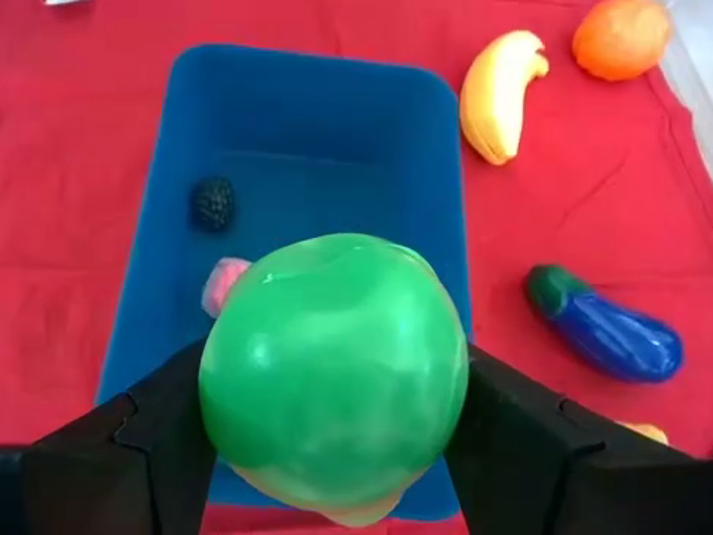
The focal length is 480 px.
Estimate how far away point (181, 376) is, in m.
0.081
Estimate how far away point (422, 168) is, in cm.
23.8
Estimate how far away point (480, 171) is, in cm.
27.8
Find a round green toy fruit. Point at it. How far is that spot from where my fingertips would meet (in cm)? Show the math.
Where the fingertips would meet: pixel (329, 357), depth: about 11.0 cm
Round green toy fruit: pixel (333, 367), depth: about 7.0 cm
Ahead = object depth - fingertip depth = 7.0 - 11.0 = -4.0 cm
Right of the fingertips: about -0.3 cm
Down from the fingertips: about -0.5 cm
Straight-line distance = sqrt(ahead^2 + right^2 + down^2) = sqrt((-4.0)^2 + (-0.3)^2 + (-0.5)^2) = 4.0 cm
